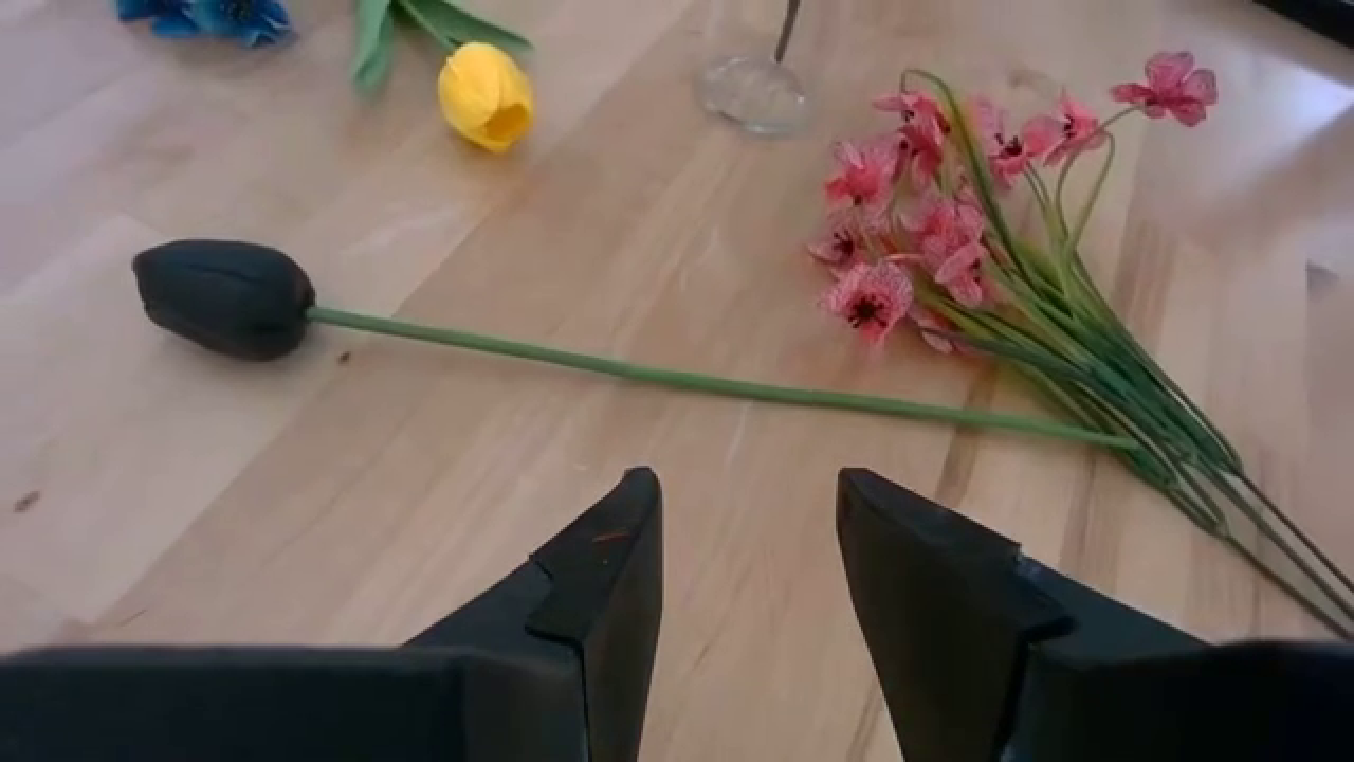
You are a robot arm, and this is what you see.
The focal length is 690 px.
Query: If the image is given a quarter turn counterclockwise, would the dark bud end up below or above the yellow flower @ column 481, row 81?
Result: below
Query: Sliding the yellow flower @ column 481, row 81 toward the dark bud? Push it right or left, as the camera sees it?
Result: left
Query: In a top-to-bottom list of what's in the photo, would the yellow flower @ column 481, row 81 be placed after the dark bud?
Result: no
